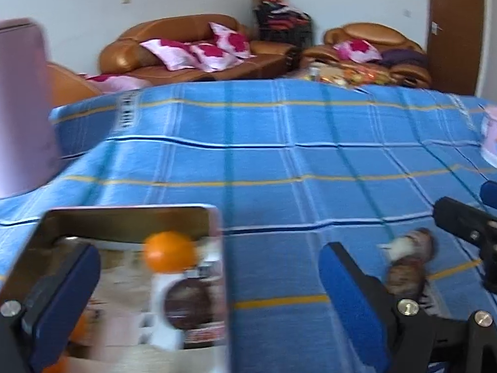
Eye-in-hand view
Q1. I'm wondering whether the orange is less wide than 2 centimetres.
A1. No.

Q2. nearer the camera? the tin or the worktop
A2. tin

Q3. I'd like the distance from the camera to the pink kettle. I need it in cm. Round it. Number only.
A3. 28

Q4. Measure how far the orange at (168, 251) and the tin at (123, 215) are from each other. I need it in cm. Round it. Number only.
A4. 5

